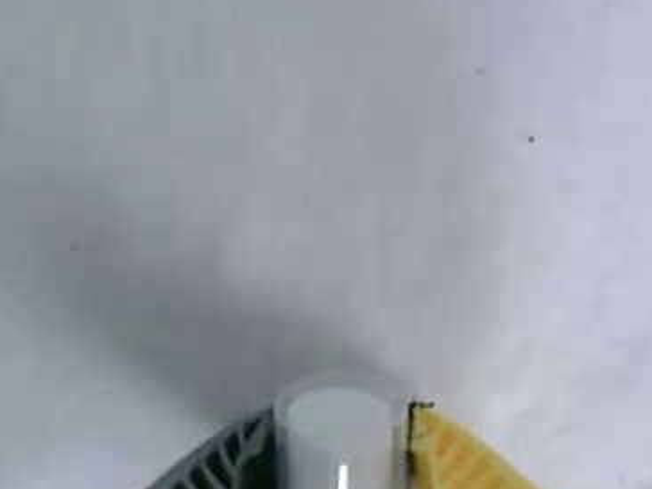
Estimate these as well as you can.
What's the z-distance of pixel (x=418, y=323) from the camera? In camera coordinates, pixel (x=418, y=323) has a depth of 12.3 cm.
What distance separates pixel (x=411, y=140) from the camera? The distance between the lens and pixel (x=411, y=140) is 11.9 cm.
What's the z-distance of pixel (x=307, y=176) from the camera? The image puts pixel (x=307, y=176) at a depth of 11.9 cm.
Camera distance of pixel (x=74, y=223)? The distance between the lens and pixel (x=74, y=223) is 12.0 cm.
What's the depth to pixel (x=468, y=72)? Looking through the camera, pixel (x=468, y=72) is about 11.8 cm away.
